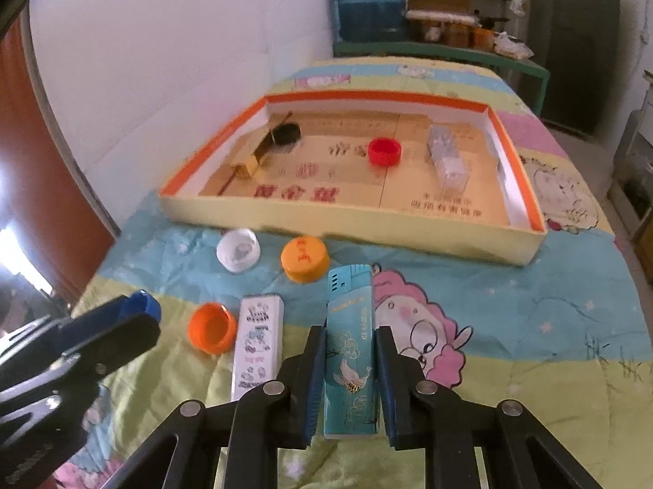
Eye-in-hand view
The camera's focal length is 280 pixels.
Q1. If I'm looking into the lens and want the red cap at pixel 384,152 moved next to the orange cap at pixel 211,326, do I move it to my right or left?
A1. Right

Q2. A list of the two items meant to run from right to left was accidentally written left to right. Which item heads that mistaken list, the teal lighter or the orange cap at pixel 211,326?
A2. The orange cap

Q3. If this image were a map with north pointing up, which of the red cap at pixel 384,152 or the orange cap at pixel 211,326 would lie further north?
A3. The red cap

Q4. With equal real widths, which would appear wider in the image: the orange cap at pixel 211,326 or the teal lighter?
A4. The teal lighter

